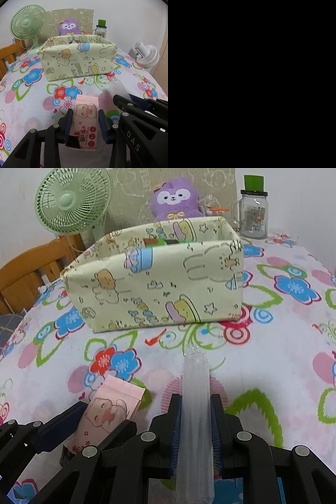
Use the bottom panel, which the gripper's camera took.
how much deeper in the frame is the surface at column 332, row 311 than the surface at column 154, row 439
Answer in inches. 4.7 inches
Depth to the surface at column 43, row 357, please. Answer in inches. 9.7 inches
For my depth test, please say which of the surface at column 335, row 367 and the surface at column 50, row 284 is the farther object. The surface at column 50, row 284
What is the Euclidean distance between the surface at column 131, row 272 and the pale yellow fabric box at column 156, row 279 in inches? 1.0 inches
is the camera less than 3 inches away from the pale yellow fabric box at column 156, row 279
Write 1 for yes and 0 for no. 0
